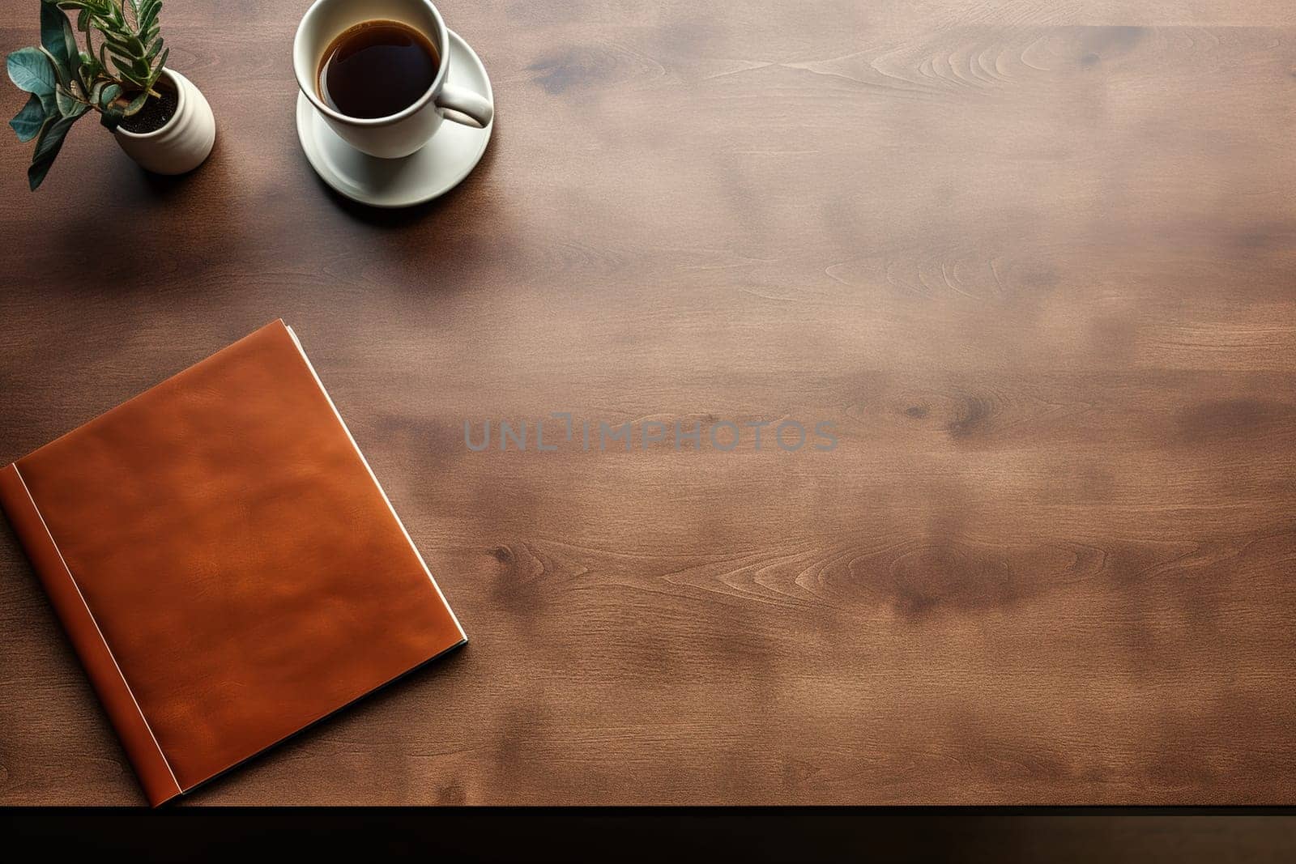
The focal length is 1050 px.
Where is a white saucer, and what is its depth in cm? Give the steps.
Location: (414, 168)
Endpoints: (321, 177), (494, 100)
Span in pixels = sqrt((494 - 321)^2 + (177 - 100)^2) = 189 px
Real span ≈ 13.9 cm
Distance from the camera = focal length * real span / span in pixels = 1050 * 13.9 / 189 = 77.2 cm
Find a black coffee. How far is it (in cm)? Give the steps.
Location: (377, 69)
Endpoints: (319, 87), (436, 51)
Span in pixels = sqrt((436 - 319)^2 + (87 - 51)^2) = 122 px
Real span ≈ 8.5 cm
Distance from the camera = focal length * real span / span in pixels = 1050 * 8.5 / 122 = 73.2 cm
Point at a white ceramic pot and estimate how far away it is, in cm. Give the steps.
Location: (175, 132)
Endpoints: (144, 168), (205, 97)
Span in pixels = sqrt((205 - 144)^2 + (168 - 97)^2) = 94 px
Real span ≈ 6.6 cm
Distance from the camera = focal length * real span / span in pixels = 1050 * 6.6 / 94 = 73.7 cm
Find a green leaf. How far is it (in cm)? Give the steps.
Location: (47, 149)
Endpoints: (29, 187), (65, 117)
Span in pixels = sqrt((65 - 29)^2 + (187 - 117)^2) = 79 px
Real span ≈ 5.1 cm
Distance from the camera = focal length * real span / span in pixels = 1050 * 5.1 / 79 = 67.8 cm
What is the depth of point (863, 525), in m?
0.758
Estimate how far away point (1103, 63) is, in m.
0.803
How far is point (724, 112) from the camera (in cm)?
79.4
